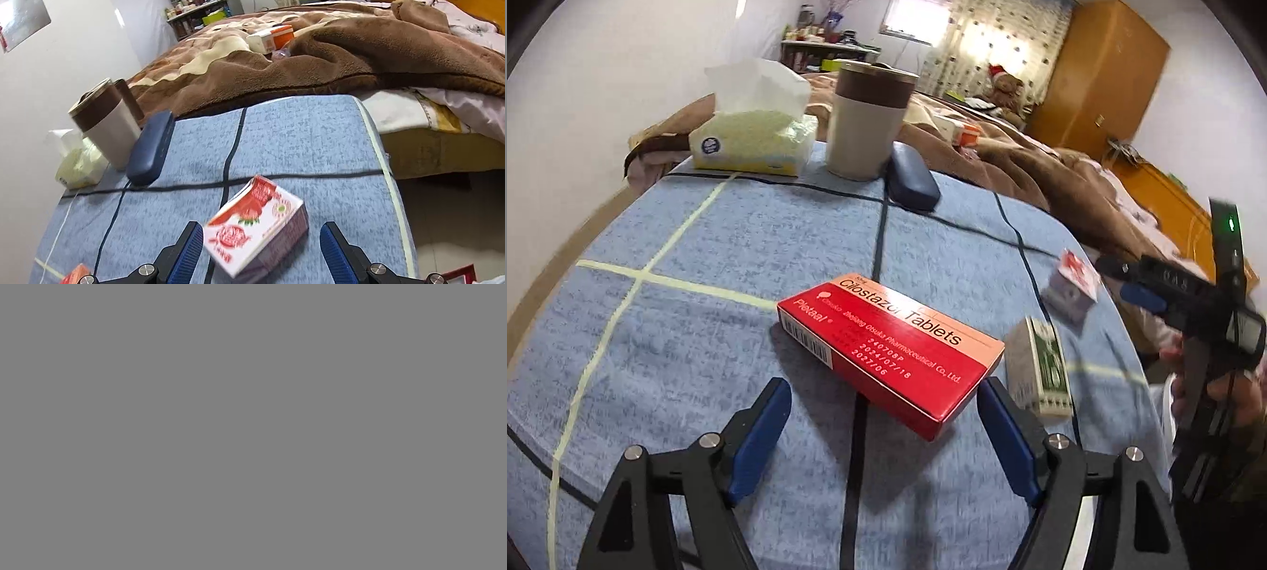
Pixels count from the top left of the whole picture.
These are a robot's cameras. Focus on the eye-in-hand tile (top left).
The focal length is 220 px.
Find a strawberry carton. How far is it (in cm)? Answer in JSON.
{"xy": [259, 232], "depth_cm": 14.2}
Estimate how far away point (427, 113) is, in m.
0.357
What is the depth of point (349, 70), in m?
0.424
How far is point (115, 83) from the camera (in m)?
0.281
